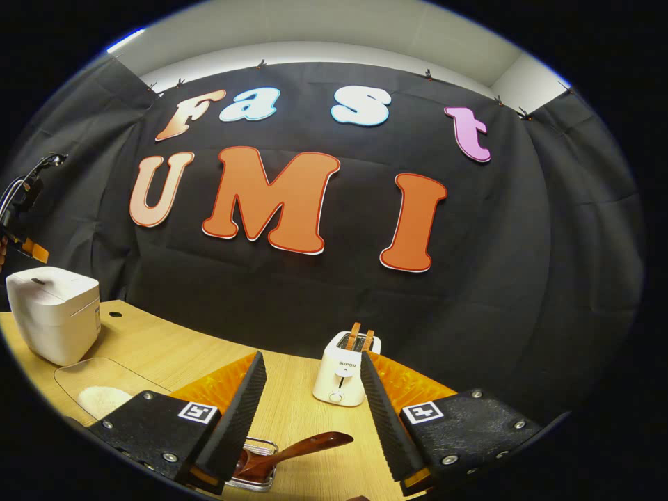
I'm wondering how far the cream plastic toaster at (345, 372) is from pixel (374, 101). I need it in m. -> Roughly 0.880 m
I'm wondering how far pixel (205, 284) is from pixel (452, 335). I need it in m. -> Roughly 0.751 m
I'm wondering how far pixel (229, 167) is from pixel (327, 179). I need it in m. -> Roughly 0.294 m
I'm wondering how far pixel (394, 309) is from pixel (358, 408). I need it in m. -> Roughly 0.317 m
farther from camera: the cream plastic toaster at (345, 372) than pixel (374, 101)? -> No
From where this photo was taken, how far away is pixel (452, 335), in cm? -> Roughly 54.3 cm
